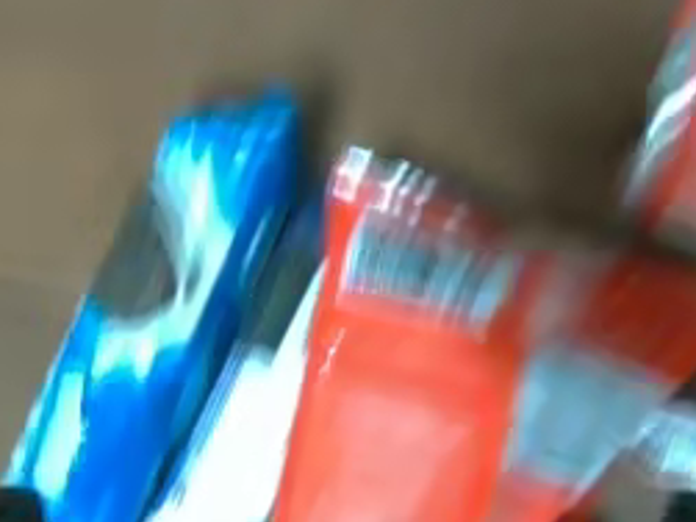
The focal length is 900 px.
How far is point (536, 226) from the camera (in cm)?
26.5
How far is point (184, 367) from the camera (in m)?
0.24
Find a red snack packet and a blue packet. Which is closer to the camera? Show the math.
Red snack packet: at (475, 409), depth ≈ 21.3 cm
Blue packet: at (153, 329), depth ≈ 24.1 cm
Depths: 21.3 < 24.1
Closer: red snack packet
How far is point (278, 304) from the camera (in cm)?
25.3
